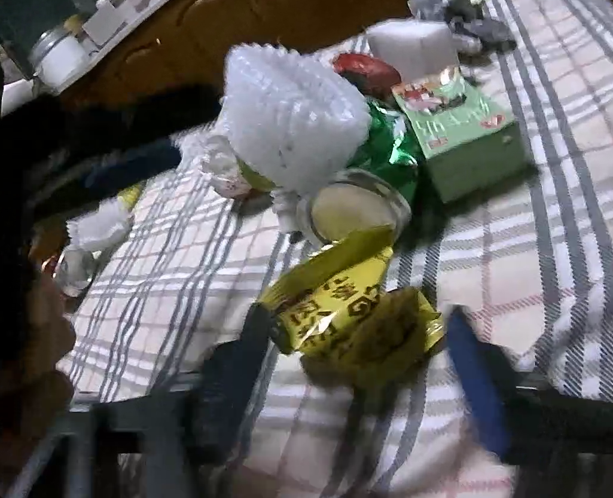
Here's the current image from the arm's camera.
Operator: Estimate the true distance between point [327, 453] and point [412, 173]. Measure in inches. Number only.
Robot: 4.9
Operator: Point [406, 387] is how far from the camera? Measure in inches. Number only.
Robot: 5.0
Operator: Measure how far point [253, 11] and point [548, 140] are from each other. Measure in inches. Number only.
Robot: 53.3
